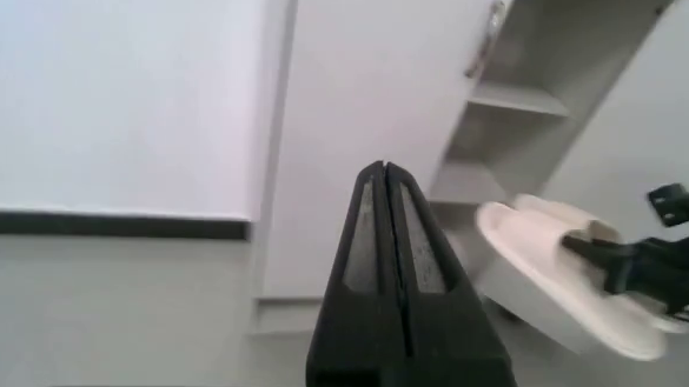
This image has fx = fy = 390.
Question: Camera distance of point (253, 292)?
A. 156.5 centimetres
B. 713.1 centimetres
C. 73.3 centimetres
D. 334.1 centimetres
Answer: C.

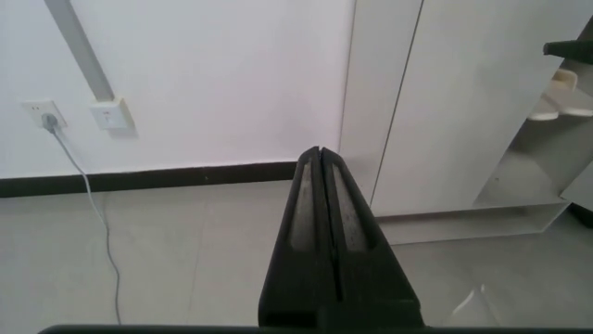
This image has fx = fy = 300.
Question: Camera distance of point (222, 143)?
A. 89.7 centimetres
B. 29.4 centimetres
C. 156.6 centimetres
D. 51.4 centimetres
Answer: A.

